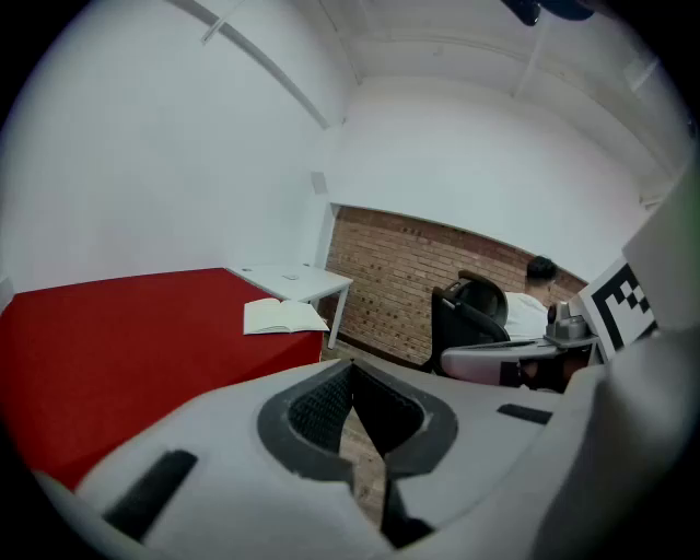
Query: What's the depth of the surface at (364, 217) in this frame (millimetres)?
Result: Looks like 1589 millimetres.
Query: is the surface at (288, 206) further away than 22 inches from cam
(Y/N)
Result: Y
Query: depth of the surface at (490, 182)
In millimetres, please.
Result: Close to 1015 millimetres.
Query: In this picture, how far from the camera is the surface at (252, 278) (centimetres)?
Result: Estimated at 87.6 centimetres.
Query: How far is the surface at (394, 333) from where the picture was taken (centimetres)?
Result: Depth: 160.0 centimetres.
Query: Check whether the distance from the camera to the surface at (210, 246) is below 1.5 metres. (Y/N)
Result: Y
